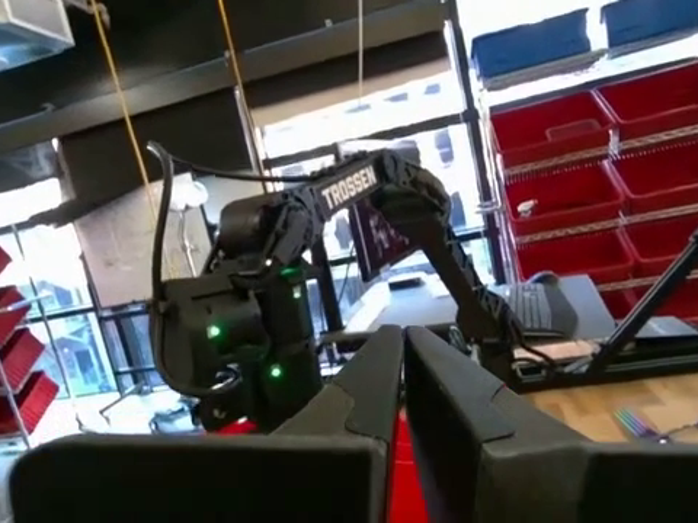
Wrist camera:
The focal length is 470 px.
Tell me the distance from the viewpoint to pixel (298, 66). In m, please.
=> 3.29 m
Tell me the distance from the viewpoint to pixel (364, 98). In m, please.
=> 3.35 m
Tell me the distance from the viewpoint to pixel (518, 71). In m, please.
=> 2.55 m
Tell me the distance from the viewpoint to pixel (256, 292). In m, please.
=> 0.38 m
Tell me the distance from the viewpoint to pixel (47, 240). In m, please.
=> 3.52 m
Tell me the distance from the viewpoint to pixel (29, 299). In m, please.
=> 3.41 m
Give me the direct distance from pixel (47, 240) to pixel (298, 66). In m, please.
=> 2.26 m
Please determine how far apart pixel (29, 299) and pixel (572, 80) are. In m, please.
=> 3.84 m
